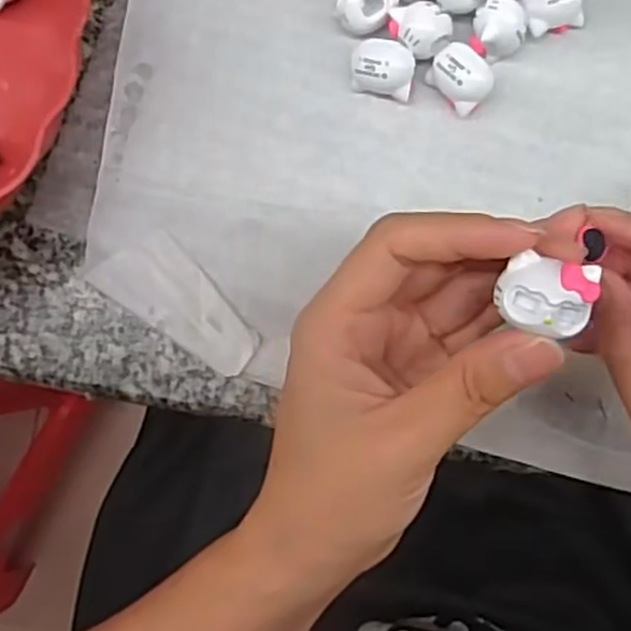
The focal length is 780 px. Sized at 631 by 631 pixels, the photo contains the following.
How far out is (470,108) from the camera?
0.972ft

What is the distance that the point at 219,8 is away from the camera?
12.42 inches

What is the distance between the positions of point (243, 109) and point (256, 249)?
2.29 inches

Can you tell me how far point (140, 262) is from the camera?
12.00 inches

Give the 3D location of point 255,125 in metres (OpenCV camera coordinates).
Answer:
(-0.024, -0.078, 0.310)

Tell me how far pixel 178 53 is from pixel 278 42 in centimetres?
4.1

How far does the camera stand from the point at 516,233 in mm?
199

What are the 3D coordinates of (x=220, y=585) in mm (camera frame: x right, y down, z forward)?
(-28, 81, 254)

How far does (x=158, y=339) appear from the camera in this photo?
0.314m

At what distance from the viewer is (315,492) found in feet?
0.741

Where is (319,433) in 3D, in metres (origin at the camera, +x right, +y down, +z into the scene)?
(0.002, 0.032, 0.223)

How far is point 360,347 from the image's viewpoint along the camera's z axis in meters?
0.225

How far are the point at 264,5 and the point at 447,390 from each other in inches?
7.46

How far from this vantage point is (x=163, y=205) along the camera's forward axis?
1.020 ft

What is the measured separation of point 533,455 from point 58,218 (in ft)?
0.682

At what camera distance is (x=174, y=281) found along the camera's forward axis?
306 millimetres

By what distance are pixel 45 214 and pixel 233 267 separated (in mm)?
81
